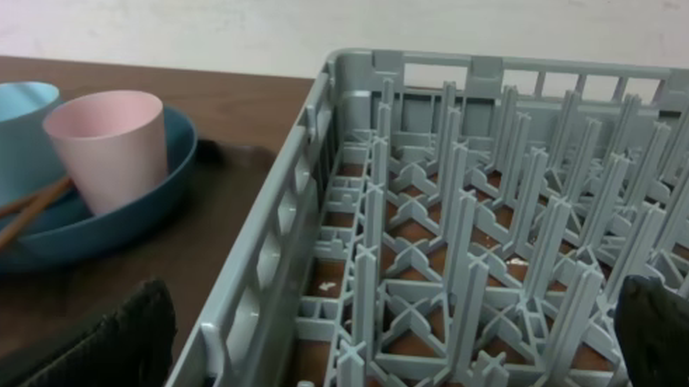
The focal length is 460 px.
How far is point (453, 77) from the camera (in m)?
0.608
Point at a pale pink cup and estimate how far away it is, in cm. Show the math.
Position in the image: (103, 160)
Endpoints: (67, 169), (161, 118)
Size in the image = sqrt((161 - 67)^2 + (169 - 118)^2) = 107 px
Physical size: about 7.1 cm
Distance from the camera = focal length * physical size / size in the image = 460 * 7.1 / 107 = 30.5 cm
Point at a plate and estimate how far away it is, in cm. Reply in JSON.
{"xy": [69, 236], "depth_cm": 28.3}
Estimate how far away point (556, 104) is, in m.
0.450
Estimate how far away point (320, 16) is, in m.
0.587
